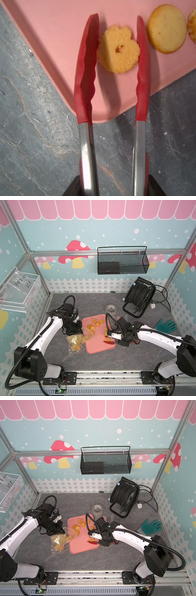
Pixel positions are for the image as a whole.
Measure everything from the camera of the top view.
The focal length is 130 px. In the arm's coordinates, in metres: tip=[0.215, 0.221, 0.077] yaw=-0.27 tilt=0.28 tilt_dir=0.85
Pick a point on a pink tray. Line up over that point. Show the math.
Pink tray: pixel (51, 28)
Going straight down, the gripper lands at: (108, 142)
Gap right in the image: about -0.055 m
Gap up in the image: about 0.116 m
Image right, in the arm's axes = (cos(yaw), sin(yaw)) = (cos(-0.27), sin(-0.27)) = (0.964, -0.267)
Image up, in the arm's axes = (-sin(yaw), cos(yaw)) = (0.267, 0.964)
Move = gap right * image right + gap up * image up = -0.055 * (0.964, -0.267) + 0.116 * (0.267, 0.964) = (-0.022, 0.127) m
Goal = tip + move = (0.215, 0.221) + (-0.022, 0.127) = (0.193, 0.348) m
Distance to move = sqrt((-0.022)^2 + 0.127^2) = 0.129 m
Lined up before the move (within 0.02 m)? 0.129 >= 0.02, so no
